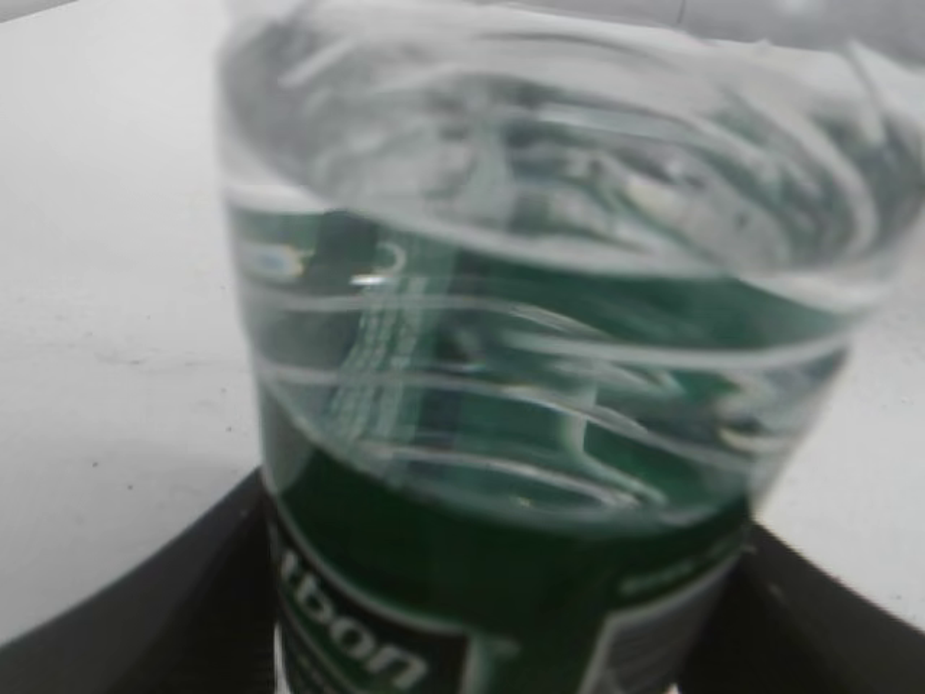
1. How far must I push the gripper forward so the fingertips line up with the bottle?
15.0cm
2. Could you tell me the side and height adjustment to line the gripper up with the bottle?
3.4cm right / 0.1cm up
